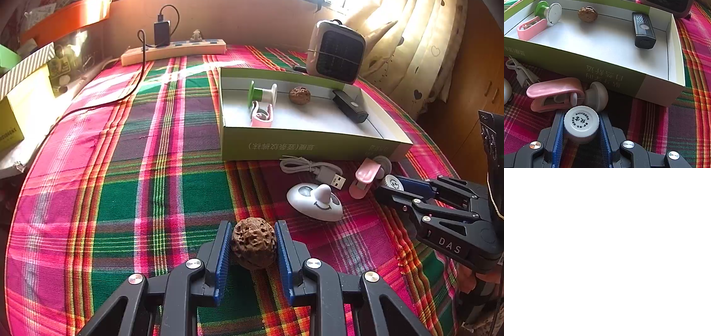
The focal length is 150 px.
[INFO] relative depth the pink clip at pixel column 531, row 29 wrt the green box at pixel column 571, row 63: 0.042 meters.
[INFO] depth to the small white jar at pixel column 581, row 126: 0.105 meters.
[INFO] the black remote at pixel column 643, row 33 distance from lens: 0.180 meters.
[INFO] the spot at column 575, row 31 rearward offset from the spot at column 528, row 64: 0.045 meters.
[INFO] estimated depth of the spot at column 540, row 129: 0.117 meters.
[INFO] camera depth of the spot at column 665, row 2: 0.256 meters.
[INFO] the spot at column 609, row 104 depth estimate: 0.142 meters.
